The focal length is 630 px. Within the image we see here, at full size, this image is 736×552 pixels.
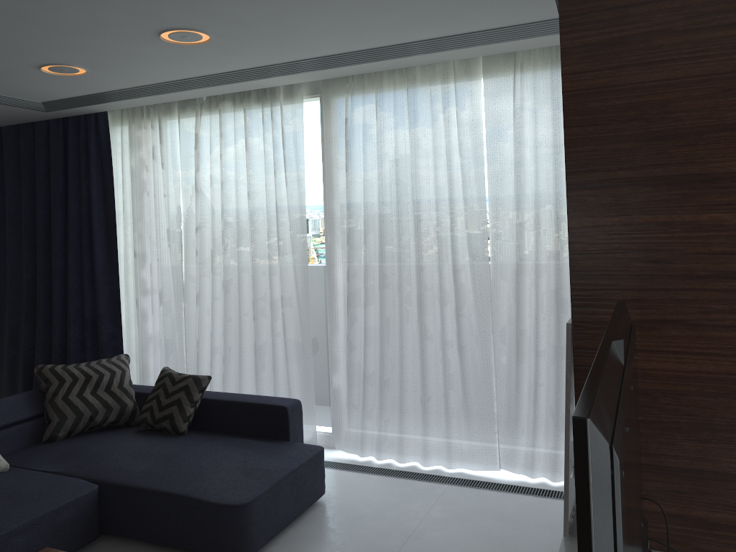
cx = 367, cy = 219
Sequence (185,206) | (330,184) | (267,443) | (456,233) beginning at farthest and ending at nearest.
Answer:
(185,206) → (330,184) → (456,233) → (267,443)

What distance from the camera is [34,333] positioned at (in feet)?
18.0

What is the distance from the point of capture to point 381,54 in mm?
3694

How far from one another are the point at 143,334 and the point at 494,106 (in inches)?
128

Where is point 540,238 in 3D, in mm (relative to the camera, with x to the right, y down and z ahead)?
(1024, 116, 3759)

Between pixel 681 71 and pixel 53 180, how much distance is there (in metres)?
4.93

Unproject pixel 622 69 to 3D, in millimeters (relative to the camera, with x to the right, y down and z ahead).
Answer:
(805, -475, 2010)

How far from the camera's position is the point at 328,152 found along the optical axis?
14.2 feet

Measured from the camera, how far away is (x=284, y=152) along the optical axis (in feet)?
14.7

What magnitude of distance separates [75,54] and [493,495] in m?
3.39

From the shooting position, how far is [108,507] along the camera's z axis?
322 cm

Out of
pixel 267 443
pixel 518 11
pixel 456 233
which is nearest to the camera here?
pixel 518 11

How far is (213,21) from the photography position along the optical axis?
3.03 metres

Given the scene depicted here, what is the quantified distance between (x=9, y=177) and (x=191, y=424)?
118 inches

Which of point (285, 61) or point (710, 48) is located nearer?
point (710, 48)

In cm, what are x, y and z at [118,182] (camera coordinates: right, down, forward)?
(-203, -30, 518)

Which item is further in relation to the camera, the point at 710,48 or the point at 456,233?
the point at 456,233

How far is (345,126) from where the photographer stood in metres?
4.22

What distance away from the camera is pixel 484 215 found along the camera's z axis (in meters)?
3.89

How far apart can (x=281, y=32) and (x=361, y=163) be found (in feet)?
4.11

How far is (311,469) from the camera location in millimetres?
3479

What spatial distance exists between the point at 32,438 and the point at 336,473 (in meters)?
1.86

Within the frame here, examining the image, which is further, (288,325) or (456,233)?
(288,325)
